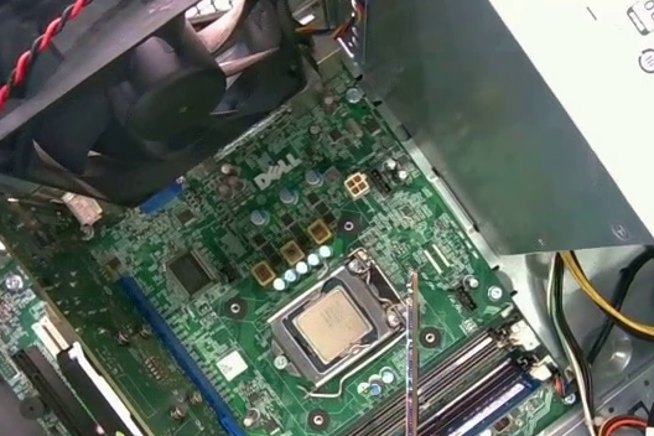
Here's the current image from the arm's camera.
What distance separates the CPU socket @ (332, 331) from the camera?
Roughly 26.1 cm.
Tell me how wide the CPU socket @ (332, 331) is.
About 6.8 cm across.
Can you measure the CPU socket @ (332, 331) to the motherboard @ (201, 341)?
Roughly 7.1 cm.
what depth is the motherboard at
About 26.3 cm.
